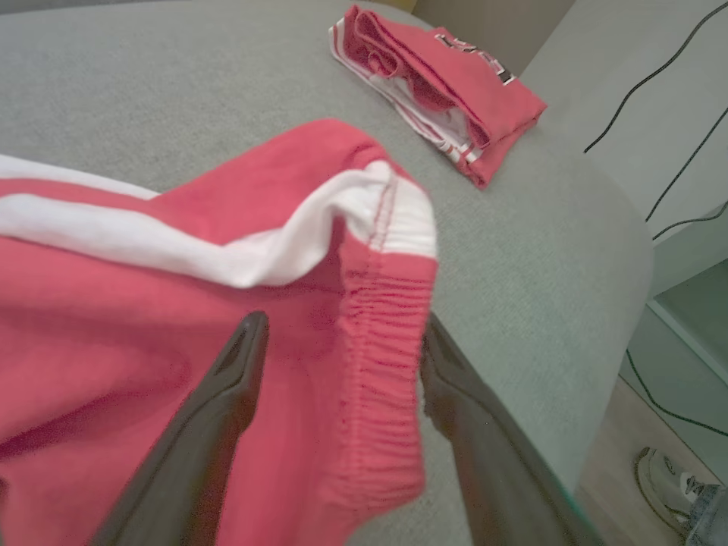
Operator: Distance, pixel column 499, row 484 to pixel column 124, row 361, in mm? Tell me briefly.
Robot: About 120 mm.
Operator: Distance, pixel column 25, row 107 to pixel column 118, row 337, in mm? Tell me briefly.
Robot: About 153 mm.
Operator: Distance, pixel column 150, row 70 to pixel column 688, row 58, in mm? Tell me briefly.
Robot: About 890 mm.
